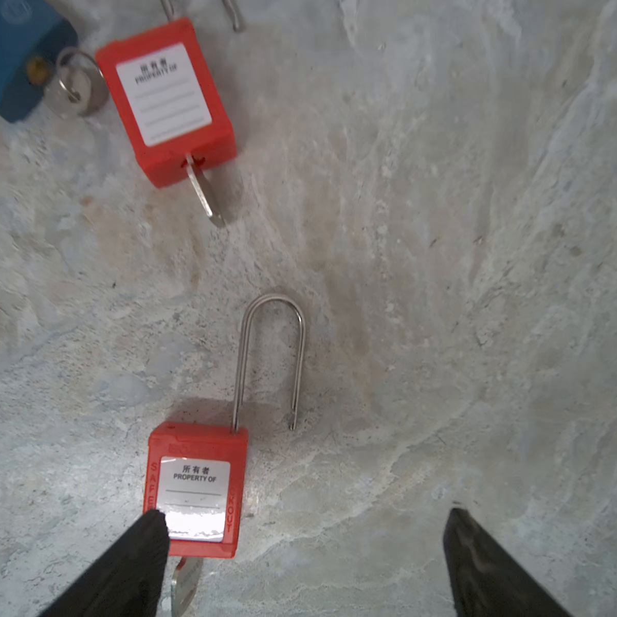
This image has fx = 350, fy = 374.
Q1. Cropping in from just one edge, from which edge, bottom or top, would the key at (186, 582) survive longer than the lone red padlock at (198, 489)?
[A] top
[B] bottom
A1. A

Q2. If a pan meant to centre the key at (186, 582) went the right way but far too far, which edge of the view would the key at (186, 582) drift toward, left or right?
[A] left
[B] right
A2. B

